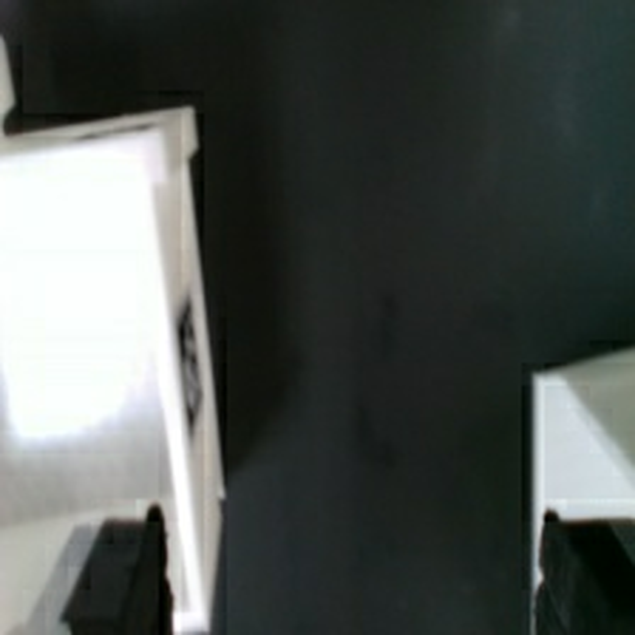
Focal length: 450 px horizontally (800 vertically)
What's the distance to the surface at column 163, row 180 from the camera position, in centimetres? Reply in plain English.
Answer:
From where the picture was taken, the surface at column 163, row 180 is about 11.3 cm away.
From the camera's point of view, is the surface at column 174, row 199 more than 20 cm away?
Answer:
no
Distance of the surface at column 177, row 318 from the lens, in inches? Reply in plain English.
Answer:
Measured from the camera, the surface at column 177, row 318 is 5.1 in away.
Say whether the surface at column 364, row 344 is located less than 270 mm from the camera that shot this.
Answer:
yes
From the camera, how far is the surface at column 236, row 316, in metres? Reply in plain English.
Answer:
Along the camera's viewing axis, the surface at column 236, row 316 is 0.167 m out.
